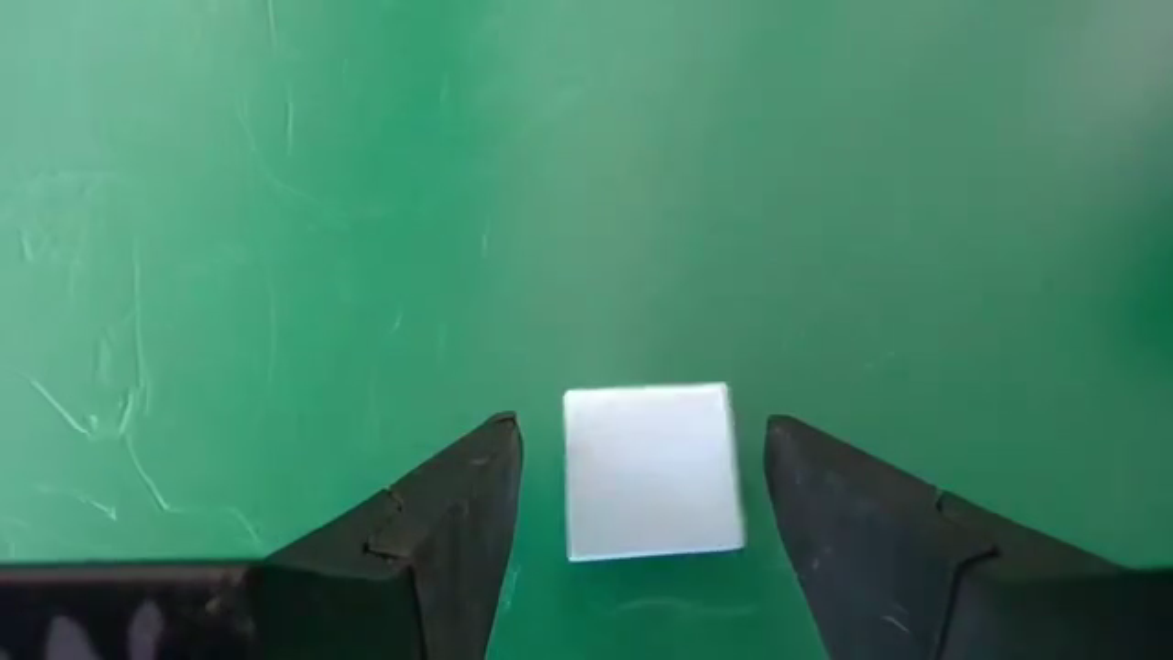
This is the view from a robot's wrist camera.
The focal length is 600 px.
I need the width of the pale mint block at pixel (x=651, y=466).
Best guess: 3.1 cm.
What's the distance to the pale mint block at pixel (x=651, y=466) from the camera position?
It's roughly 10.6 cm from the lens.
